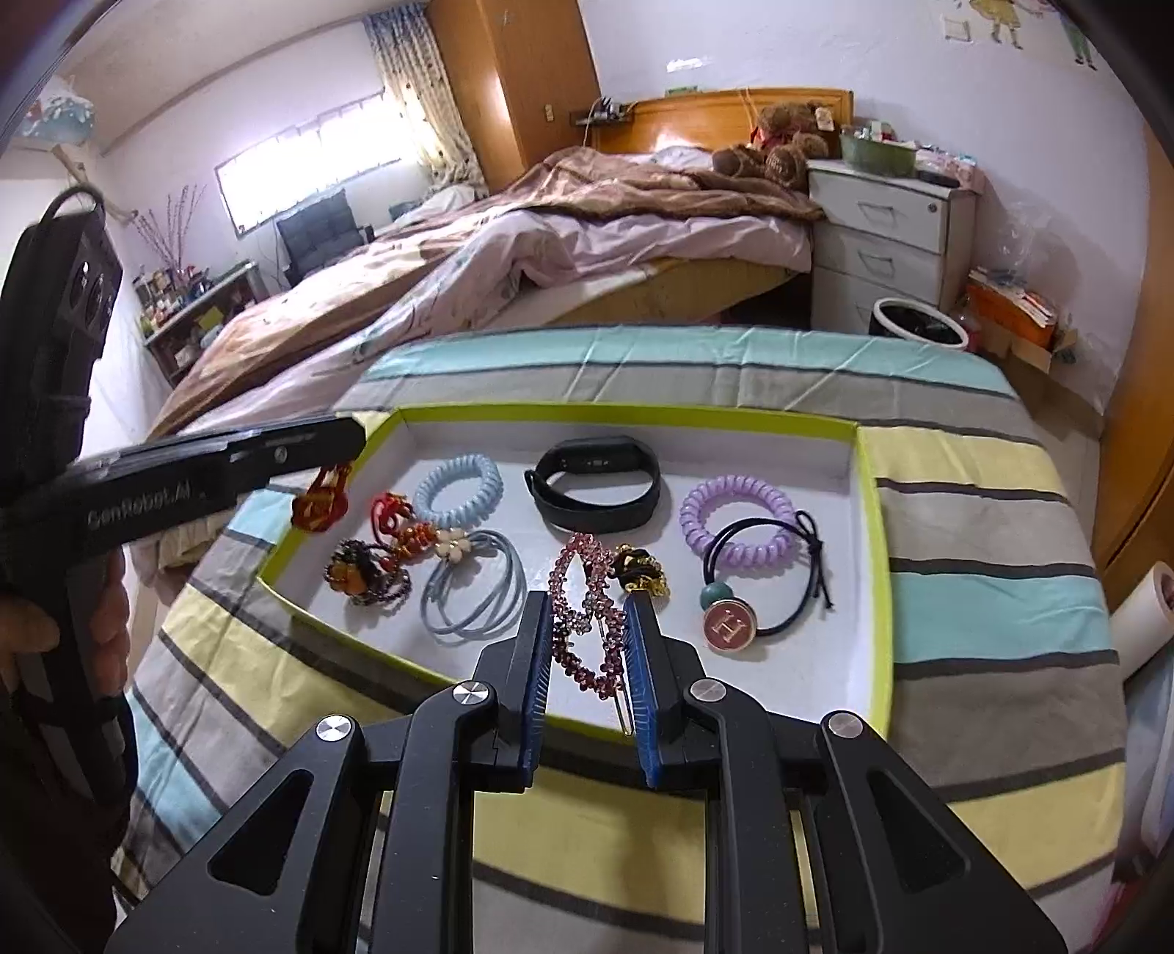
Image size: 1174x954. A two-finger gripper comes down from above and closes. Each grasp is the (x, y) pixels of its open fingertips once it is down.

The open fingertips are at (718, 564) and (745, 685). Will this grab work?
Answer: No

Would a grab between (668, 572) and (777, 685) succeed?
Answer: No

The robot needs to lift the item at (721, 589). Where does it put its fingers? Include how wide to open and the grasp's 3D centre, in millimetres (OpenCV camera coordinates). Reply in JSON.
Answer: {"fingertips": [[676, 628], [777, 613]], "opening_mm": 41, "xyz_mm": [56, 50, 163]}

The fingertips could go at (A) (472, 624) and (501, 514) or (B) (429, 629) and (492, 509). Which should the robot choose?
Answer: B

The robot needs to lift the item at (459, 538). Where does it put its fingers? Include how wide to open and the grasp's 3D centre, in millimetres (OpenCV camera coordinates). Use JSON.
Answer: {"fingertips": [[409, 600], [497, 526]], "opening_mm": 57, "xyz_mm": [-63, 34, 211]}

